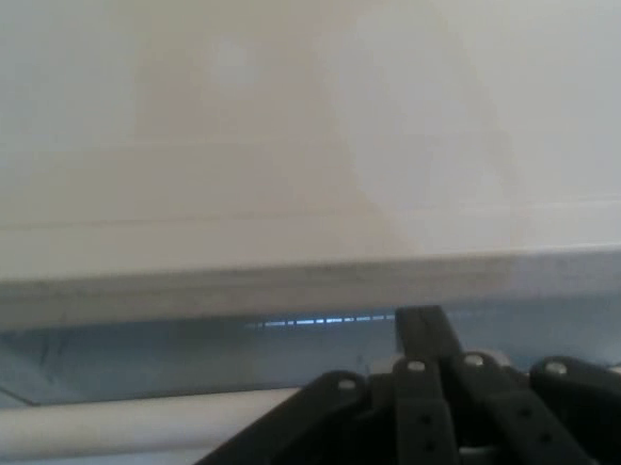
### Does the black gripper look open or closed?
The gripper looks closed, with its two middle fingers together.

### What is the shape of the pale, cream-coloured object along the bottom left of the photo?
Long and rounded, like a bar

### i need the depth for the point at x=69, y=26
Approximately 0.26 m

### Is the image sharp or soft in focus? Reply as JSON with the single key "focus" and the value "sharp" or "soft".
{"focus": "soft"}

### Depth to the point at x=238, y=89, please.
Approximately 0.26 m

### Guess how far the spot at x=101, y=422 is from the lens.
Approximately 0.22 m

